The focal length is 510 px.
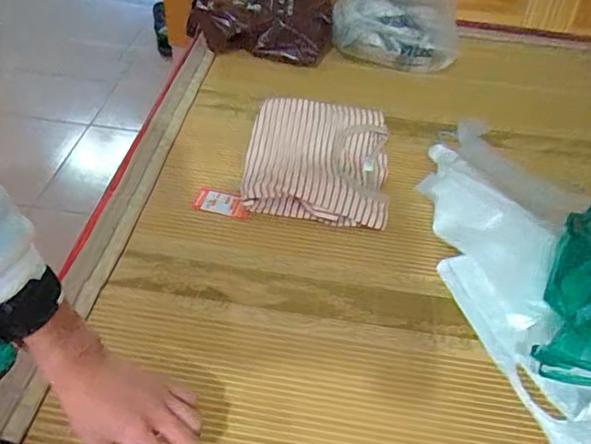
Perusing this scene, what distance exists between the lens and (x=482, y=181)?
900mm

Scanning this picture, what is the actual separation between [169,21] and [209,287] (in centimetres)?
131.7

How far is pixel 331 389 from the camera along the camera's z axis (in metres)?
0.62

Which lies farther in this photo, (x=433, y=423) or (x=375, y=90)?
(x=375, y=90)

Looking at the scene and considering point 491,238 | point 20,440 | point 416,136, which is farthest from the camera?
point 416,136

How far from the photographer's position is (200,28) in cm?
114.9

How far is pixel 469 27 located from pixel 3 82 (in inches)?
63.65

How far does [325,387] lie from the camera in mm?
617

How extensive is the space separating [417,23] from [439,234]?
1.875 feet

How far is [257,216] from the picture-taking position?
0.80 m

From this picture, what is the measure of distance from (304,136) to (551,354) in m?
0.56

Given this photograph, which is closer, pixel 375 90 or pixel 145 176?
pixel 145 176

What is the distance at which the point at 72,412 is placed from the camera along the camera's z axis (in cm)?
43.9

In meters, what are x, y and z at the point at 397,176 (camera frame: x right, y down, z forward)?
(0.183, -0.081, 0.921)

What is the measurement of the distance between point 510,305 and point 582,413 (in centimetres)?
15.5

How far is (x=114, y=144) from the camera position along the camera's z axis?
68.37 inches

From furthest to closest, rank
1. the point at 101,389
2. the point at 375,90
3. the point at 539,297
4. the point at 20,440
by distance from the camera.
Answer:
the point at 375,90 > the point at 539,297 > the point at 20,440 > the point at 101,389

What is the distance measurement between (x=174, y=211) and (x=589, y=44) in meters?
1.13

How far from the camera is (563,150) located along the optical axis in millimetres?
981

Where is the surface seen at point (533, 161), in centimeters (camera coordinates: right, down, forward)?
(45.3, -11.5, 97.0)

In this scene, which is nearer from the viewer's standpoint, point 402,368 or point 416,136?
point 402,368

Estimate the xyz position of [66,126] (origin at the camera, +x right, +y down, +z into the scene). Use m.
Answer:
(-0.787, -0.330, 1.750)

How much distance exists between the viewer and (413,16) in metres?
1.13
